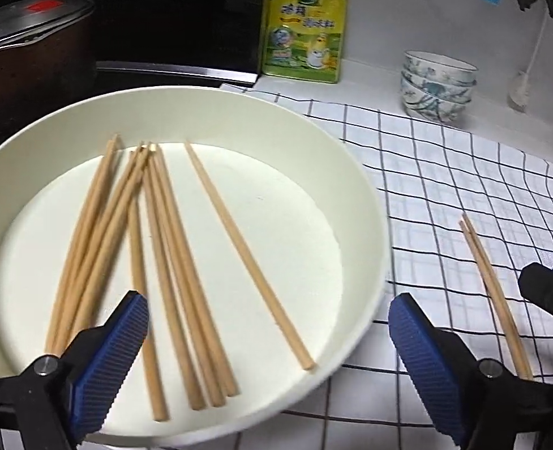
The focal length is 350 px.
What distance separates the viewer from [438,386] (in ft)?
0.250

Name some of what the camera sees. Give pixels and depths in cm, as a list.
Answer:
- lidded pot (20,60): 21.9 cm
- cream basin (375,220): 20.2 cm
- yellow pouch (305,32): 50.0 cm
- checked cloth (468,161): 41.2 cm

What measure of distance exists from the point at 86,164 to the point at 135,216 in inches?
3.89

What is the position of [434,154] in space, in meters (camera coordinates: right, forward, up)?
(0.206, 0.409, 0.088)

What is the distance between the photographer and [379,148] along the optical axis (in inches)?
15.84

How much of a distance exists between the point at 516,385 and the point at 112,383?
4.20 inches

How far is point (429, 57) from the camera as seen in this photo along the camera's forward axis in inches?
18.34

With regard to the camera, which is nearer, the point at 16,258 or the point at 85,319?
the point at 85,319

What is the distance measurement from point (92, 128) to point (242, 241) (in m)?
0.178

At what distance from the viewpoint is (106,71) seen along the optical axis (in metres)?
0.524

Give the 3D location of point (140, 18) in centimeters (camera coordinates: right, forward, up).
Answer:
(-22.5, 47.0, 33.8)

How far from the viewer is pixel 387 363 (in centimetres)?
21.4

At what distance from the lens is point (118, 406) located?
0.152m

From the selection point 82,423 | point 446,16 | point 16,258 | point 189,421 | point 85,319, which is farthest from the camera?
point 446,16

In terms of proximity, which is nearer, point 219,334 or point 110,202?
point 219,334

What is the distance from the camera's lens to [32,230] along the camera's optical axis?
0.734 feet

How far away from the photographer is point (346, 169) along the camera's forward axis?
24.2 cm

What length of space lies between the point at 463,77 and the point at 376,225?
34.9 cm
